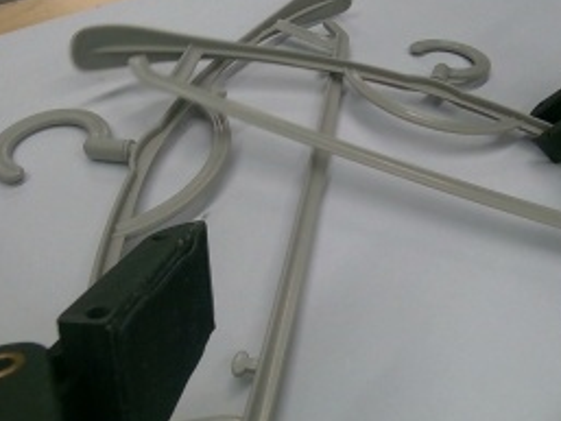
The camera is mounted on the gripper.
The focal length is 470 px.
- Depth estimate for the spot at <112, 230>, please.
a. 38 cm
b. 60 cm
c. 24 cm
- c
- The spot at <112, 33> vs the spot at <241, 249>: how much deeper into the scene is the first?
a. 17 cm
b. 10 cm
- b
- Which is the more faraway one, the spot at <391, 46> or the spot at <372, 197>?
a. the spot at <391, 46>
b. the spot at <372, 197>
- a
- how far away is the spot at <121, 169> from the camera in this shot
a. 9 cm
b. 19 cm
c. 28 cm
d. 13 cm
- c
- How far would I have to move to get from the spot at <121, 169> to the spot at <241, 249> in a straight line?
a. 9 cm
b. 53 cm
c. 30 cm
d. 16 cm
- a
